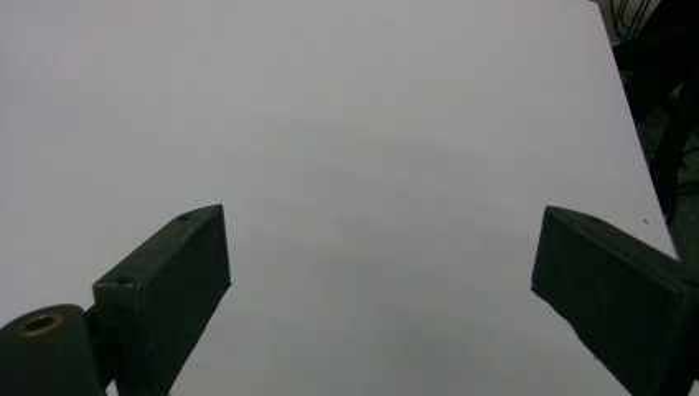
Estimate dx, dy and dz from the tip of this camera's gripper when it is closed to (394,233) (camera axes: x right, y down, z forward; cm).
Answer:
(1.1, 0.9, 4.1)

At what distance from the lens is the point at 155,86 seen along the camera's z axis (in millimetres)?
194

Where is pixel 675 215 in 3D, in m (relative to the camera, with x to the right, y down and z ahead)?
(0.807, 0.044, 0.880)

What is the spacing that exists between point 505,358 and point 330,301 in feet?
0.22

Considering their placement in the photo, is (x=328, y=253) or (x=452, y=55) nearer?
(x=328, y=253)

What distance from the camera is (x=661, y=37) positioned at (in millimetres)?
819

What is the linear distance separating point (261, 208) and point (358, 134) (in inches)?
2.49

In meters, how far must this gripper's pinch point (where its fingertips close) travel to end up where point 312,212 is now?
0.05

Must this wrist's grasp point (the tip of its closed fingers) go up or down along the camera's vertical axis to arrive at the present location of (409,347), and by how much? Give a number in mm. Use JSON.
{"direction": "down", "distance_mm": 47}

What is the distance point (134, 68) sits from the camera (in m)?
0.20

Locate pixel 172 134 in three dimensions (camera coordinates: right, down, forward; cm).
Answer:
(-8.7, -3.1, 17.6)

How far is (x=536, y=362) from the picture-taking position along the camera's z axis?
128mm

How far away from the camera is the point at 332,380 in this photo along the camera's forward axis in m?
0.12

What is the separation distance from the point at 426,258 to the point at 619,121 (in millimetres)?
150

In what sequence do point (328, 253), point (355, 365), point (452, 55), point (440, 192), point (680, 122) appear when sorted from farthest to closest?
point (680, 122) → point (452, 55) → point (440, 192) → point (328, 253) → point (355, 365)

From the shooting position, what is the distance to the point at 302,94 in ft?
0.65

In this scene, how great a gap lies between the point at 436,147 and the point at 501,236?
55mm

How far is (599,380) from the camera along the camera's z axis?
12.6 cm

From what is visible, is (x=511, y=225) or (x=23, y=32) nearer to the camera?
(x=511, y=225)

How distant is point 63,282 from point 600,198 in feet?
0.77

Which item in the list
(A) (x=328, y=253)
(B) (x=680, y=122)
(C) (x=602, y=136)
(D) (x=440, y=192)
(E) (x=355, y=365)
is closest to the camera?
(E) (x=355, y=365)

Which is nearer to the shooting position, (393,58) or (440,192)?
(440,192)

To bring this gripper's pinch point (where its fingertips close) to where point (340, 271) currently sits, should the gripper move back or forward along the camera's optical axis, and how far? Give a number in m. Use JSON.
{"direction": "forward", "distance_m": 0.031}

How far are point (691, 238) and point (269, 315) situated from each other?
122.0 centimetres

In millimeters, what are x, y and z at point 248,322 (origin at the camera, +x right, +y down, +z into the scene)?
(-37, 45, 130)

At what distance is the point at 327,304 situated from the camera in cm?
13.5

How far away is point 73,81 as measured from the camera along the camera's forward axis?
0.19 m
